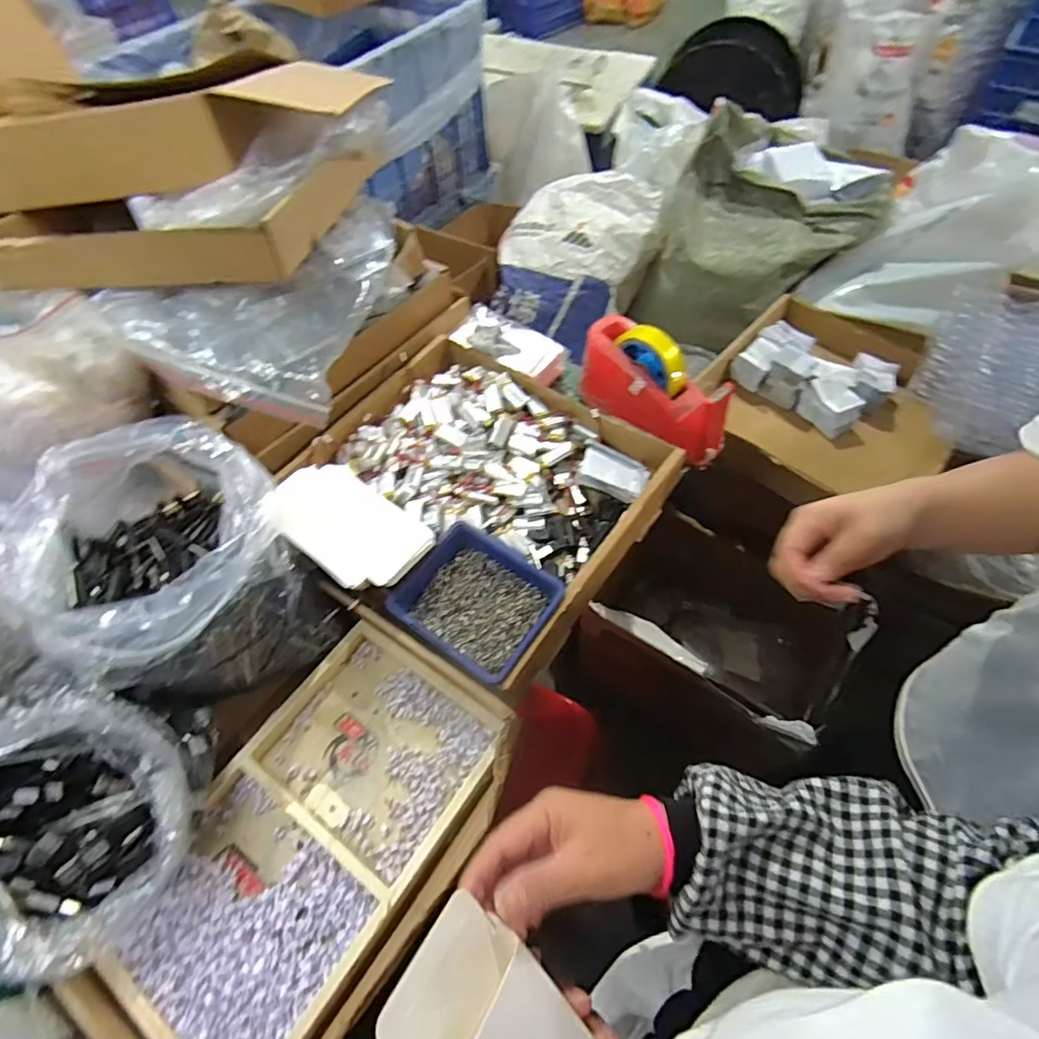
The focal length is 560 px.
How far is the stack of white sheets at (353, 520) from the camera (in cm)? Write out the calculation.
Opposite edges: (290, 474), (405, 573)
Real span ~ 15.7 cm
Span in the image = sqrt((405 - 290)**2 + (573 - 474)**2) = 152 px
Distance from the camera = focal length * real span / span in the image = 560 * 15.7 / 152 = 57.8 cm
